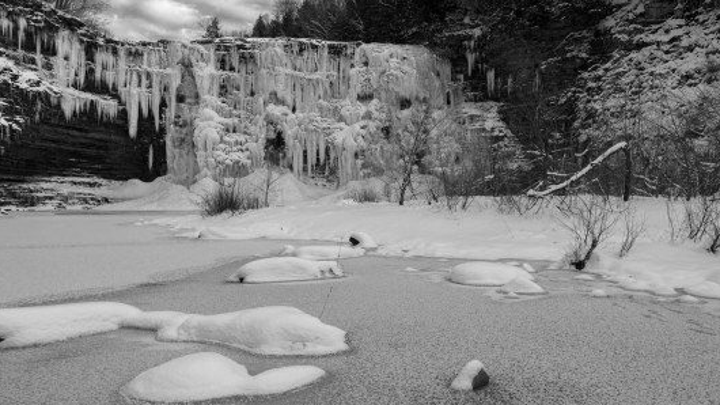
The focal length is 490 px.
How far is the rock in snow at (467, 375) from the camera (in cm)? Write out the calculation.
Edges: (451, 381), (489, 381)
Real size ≈ 16.3 cm
Size in the image = 489 - 451 = 38 px
Distance = focal length * real size / size in the image = 490 * 16.3 / 38 = 210.2 cm
